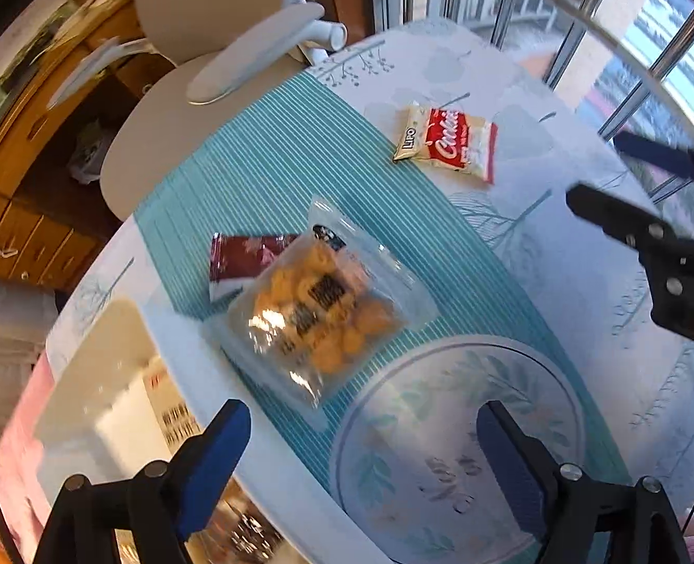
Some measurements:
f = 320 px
estimated depth of the spot at pixel column 154, row 452: 8.8 inches.
the dark red packet at column 242, row 258 distance to camera: 8.9 inches.
depth reading for the spot at pixel column 419, row 245: 9.0 inches.
the white bin at column 117, row 326 observed depth: 6.9 inches.
